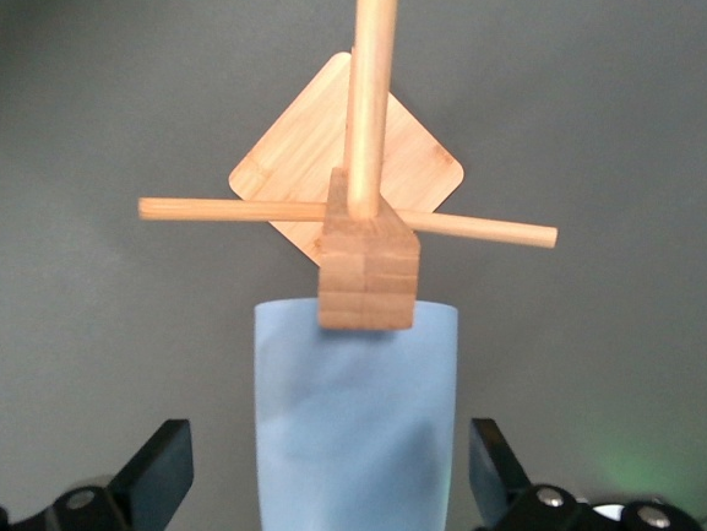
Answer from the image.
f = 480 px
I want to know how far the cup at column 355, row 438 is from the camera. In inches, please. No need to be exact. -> 6 inches
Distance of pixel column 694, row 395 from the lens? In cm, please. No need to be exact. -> 53 centimetres
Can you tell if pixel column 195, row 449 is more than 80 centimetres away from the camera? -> no
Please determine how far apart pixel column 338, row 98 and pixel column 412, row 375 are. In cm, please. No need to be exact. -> 33 centimetres
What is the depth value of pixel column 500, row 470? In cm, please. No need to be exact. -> 12 centimetres
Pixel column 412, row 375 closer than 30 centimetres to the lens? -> yes
